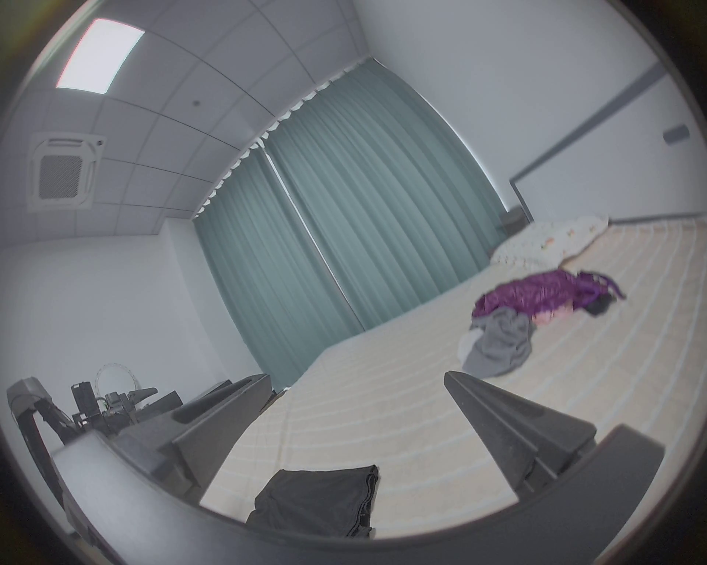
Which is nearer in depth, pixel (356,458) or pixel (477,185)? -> It's pixel (356,458).
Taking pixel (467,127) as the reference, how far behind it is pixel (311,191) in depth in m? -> About 0.65 m further away.
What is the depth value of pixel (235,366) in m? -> That's 2.04 m.
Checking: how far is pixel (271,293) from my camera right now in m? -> Approximately 2.09 m.
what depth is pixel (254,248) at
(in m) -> It's 2.08 m away.
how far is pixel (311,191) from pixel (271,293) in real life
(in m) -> I get 1.20 m.
